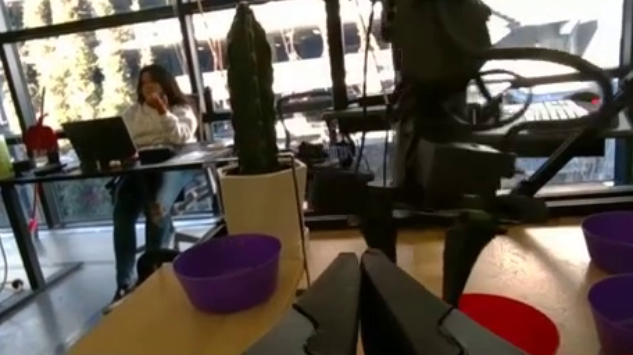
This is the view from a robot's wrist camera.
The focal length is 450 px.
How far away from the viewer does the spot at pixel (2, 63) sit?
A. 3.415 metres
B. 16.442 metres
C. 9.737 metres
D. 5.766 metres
A.

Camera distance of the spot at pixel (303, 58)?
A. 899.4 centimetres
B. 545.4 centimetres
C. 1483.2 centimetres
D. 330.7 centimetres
D.

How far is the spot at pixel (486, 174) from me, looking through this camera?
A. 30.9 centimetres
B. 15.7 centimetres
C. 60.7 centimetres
A.

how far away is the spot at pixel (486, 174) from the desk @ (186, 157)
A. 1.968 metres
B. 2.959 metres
A.

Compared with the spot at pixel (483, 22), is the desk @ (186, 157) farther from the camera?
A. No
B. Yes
B.

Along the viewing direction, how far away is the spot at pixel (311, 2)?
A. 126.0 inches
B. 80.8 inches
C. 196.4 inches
A.

